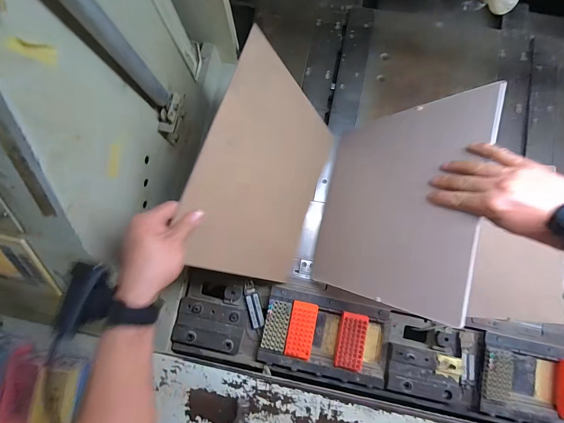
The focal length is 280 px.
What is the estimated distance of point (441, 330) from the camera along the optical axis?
1.997 ft

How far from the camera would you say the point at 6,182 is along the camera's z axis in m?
0.312

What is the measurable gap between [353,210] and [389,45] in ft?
1.488

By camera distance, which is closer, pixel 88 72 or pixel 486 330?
pixel 88 72

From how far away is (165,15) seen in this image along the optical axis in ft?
1.481

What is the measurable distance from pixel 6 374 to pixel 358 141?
2.730 ft

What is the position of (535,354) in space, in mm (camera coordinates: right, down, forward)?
(554, 313, 604)

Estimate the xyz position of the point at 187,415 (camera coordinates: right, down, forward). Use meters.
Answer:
(-0.183, 0.398, 0.538)

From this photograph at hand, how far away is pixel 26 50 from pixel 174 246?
229 mm

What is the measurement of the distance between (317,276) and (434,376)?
1.060 ft

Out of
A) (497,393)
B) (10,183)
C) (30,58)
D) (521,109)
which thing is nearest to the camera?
(30,58)

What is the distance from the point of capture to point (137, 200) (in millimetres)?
470

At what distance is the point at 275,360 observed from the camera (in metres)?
0.599

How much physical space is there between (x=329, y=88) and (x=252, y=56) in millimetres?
360

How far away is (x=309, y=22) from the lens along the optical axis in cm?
73.7

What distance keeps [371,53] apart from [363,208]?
1.342 feet

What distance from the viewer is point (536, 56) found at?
70.6cm

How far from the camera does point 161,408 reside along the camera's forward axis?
541mm

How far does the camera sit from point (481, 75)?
71.0cm

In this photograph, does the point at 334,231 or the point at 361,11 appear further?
the point at 361,11

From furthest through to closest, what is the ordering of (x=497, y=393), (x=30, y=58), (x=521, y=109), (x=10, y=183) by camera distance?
(x=521, y=109) → (x=497, y=393) → (x=10, y=183) → (x=30, y=58)

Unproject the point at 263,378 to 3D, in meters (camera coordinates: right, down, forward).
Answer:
(-0.037, 0.331, 0.546)

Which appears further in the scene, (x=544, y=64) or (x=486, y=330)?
(x=544, y=64)
